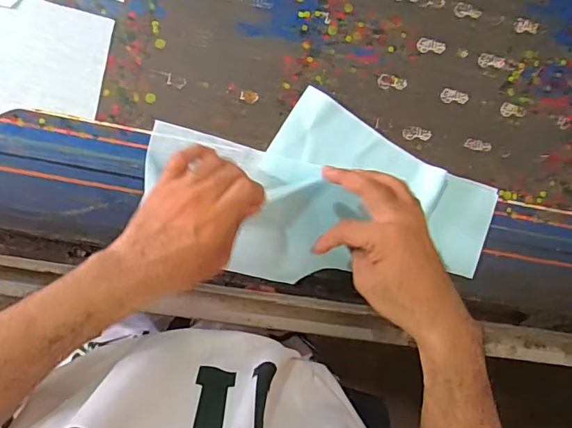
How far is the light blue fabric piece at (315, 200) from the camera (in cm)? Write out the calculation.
Edges: (145, 195), (488, 186)
Real size ~ 37.0 cm
Apparent size = sqrt((488 - 145)**2 + (195 - 186)**2) = 343 px
Focal length ~ 460 px
Depth = focal length * real size / apparent size = 460 * 37.0 / 343 = 49.6 cm
